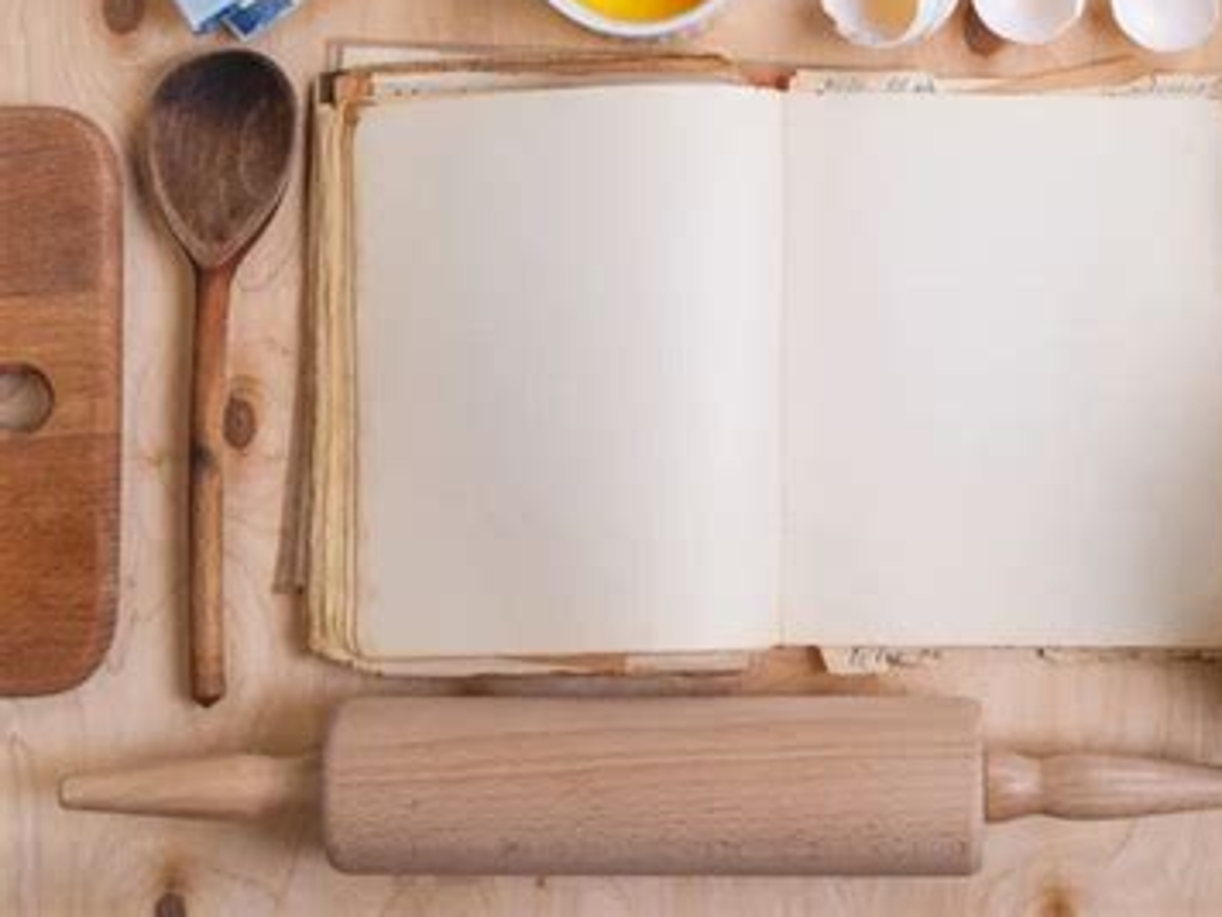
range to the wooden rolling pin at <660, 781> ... 102 cm
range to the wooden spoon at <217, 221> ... 106 cm
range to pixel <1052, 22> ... 107 cm
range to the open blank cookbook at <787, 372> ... 106 cm
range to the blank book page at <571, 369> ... 104 cm
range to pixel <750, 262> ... 105 cm
